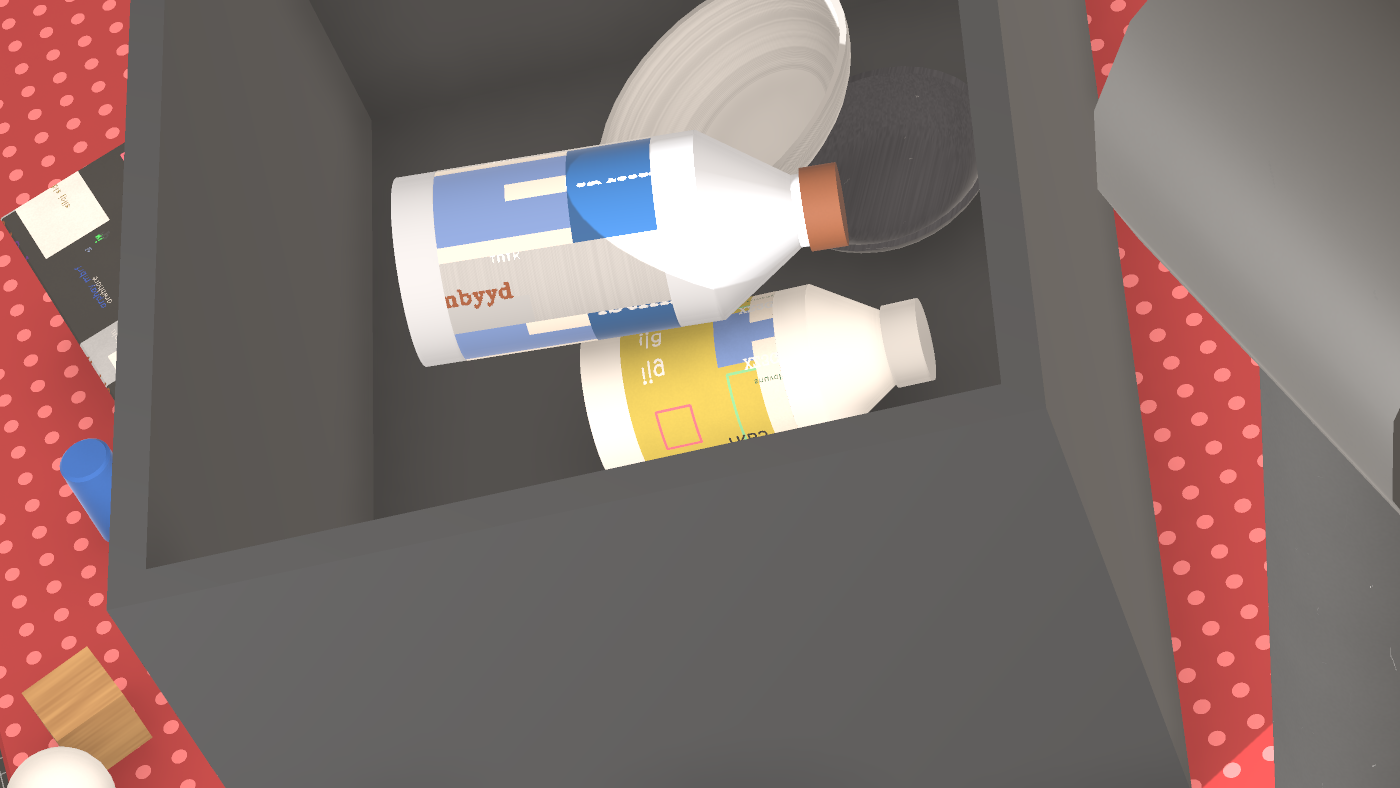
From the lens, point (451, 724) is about 1.52 metres away.
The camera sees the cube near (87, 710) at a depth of 1.69 metres.
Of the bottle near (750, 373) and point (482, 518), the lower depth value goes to point (482, 518).
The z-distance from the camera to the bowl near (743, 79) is 1.80 metres.
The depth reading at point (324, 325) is 1.74 metres.
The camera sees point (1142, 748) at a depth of 1.55 metres.
